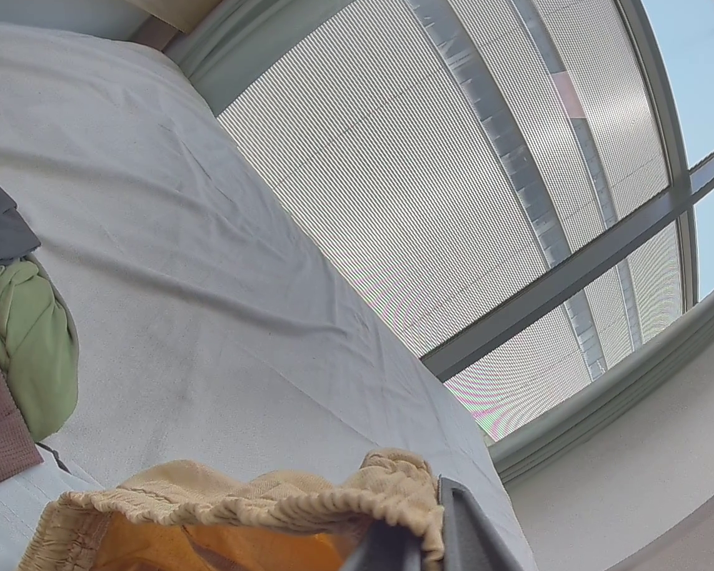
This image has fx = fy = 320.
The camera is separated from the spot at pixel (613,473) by 134 cm.
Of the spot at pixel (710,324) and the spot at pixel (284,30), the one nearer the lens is the spot at pixel (284,30).
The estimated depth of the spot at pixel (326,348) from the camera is 67 cm.
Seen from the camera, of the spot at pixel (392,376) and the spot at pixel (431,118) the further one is the spot at pixel (431,118).
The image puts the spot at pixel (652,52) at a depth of 87 cm.
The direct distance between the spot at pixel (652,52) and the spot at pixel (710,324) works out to 169 cm.
